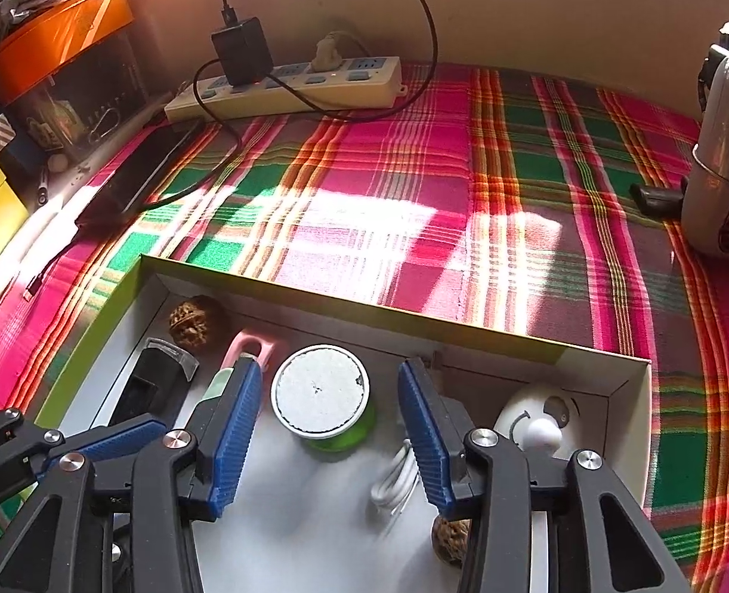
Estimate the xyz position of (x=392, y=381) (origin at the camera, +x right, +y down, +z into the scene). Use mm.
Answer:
(12, 36, 152)

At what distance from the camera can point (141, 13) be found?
1.097 feet

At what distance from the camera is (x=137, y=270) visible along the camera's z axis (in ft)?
0.552

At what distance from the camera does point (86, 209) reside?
255 millimetres

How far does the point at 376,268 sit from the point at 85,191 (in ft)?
1.092

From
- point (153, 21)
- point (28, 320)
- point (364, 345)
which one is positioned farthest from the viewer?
point (153, 21)

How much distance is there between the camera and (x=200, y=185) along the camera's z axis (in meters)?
0.260

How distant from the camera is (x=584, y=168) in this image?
222 millimetres

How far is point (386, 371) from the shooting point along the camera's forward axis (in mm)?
154

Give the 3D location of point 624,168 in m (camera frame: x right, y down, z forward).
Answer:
(0.204, -0.093, 0.218)

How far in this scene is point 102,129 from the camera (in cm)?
37.4

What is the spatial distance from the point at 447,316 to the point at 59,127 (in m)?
0.508

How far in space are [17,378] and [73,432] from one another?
110 millimetres

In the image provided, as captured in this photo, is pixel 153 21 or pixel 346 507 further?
pixel 153 21

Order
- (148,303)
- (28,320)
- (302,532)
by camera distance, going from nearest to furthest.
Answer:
1. (302,532)
2. (148,303)
3. (28,320)

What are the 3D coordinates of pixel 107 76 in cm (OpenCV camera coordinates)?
(-34.9, -30.4, 34.6)

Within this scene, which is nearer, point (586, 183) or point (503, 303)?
point (503, 303)

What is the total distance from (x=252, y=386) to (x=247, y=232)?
135mm

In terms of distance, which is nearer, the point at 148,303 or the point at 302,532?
the point at 302,532

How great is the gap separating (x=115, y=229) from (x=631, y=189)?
15.73 inches

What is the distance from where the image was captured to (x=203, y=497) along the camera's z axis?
63 millimetres

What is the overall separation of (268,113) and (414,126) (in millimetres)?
146

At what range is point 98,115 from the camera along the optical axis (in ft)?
1.184
